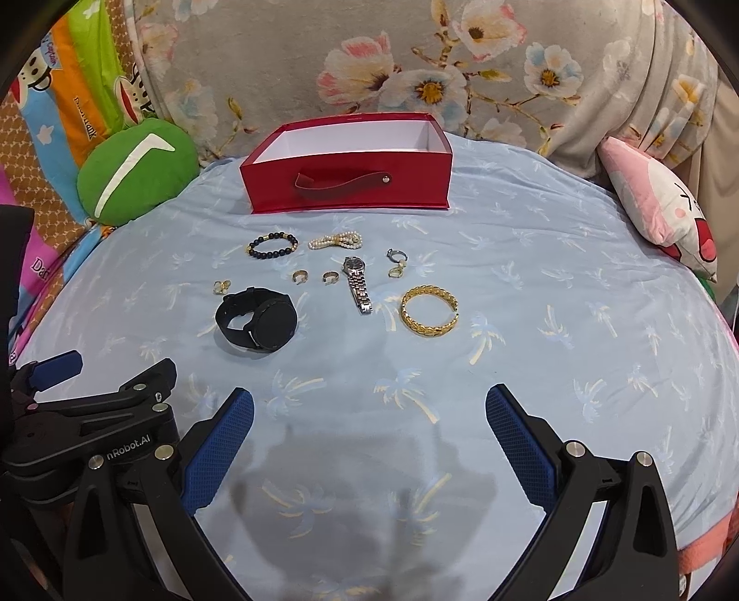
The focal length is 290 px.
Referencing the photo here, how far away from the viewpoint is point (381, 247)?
351mm

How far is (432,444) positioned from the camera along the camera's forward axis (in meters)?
0.19

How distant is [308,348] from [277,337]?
2.9 centimetres

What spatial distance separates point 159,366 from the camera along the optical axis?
127mm

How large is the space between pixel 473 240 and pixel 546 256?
0.11 metres

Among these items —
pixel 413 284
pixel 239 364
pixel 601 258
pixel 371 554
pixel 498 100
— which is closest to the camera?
pixel 371 554

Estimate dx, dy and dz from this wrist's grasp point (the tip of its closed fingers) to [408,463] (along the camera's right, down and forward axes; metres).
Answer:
(0.025, 0.069, 0.048)

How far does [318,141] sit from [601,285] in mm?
607

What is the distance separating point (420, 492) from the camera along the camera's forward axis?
0.535ft

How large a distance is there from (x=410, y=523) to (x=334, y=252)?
0.970ft

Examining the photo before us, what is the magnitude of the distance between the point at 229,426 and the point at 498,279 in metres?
0.30

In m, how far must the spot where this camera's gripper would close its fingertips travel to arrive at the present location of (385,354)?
0.11

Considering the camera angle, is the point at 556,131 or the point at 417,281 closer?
the point at 417,281

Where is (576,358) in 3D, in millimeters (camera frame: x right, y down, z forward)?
(201, 47, 226)

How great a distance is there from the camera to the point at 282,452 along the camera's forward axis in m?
0.18

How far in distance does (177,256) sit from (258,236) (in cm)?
14.0

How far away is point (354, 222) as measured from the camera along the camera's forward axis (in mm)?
392

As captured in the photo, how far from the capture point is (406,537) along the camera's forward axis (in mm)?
141

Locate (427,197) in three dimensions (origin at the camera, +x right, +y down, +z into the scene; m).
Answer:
(0.085, -0.173, 0.411)

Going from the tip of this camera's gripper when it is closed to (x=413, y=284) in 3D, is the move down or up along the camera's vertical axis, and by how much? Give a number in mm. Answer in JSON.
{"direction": "up", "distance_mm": 64}

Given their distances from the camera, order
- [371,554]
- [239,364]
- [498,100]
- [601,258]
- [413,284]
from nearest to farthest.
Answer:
[371,554]
[239,364]
[413,284]
[601,258]
[498,100]

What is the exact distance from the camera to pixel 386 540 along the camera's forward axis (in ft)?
0.46

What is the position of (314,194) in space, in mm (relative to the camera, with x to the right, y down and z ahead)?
(-81, -165, 381)

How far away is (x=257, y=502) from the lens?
15.6 centimetres

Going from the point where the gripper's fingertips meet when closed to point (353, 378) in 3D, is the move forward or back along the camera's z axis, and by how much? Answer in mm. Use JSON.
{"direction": "forward", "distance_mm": 97}

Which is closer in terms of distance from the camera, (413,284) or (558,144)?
(413,284)

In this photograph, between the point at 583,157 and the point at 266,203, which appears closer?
the point at 266,203
